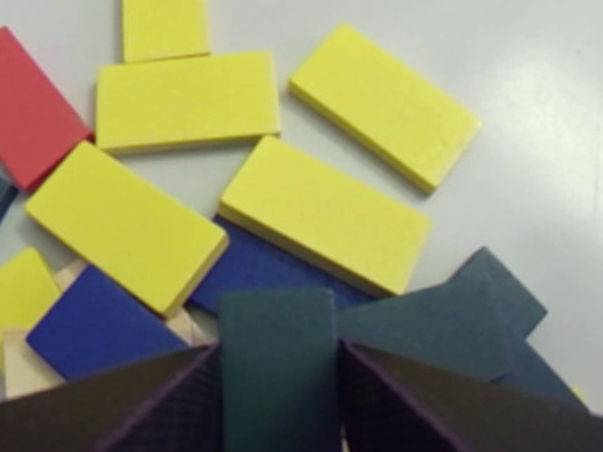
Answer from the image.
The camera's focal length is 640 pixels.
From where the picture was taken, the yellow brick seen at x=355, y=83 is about 14.5cm away.
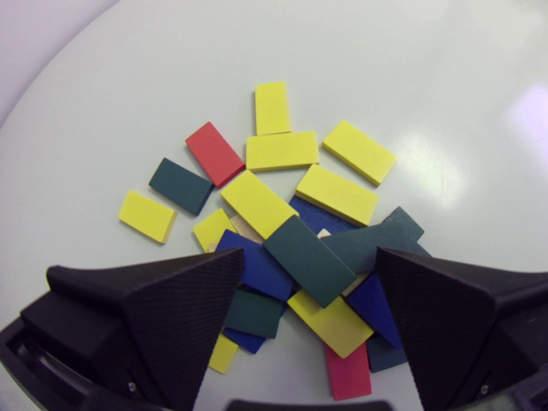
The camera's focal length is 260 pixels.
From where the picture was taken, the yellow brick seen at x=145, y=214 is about 13.7cm away.
